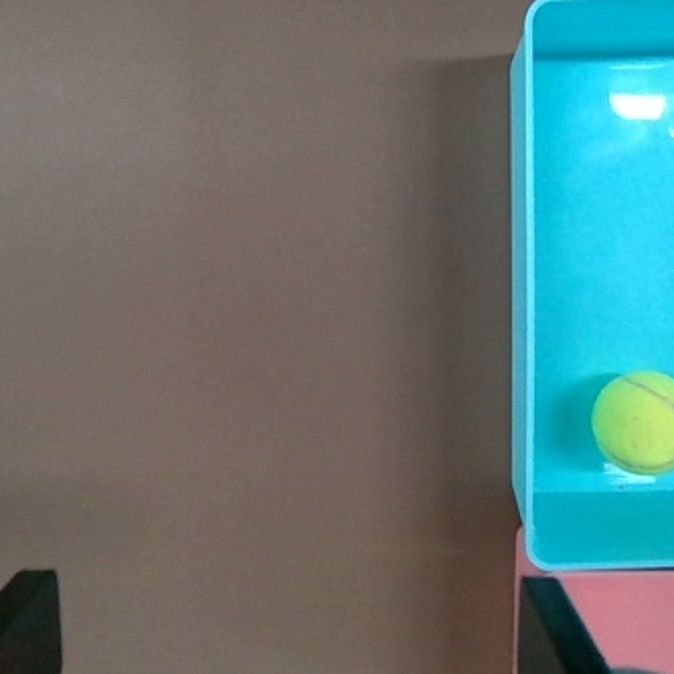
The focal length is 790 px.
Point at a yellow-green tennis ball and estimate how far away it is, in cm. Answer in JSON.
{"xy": [646, 411], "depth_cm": 48.1}
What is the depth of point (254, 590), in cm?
56.0
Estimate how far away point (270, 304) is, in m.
0.54
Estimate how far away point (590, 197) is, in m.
0.53
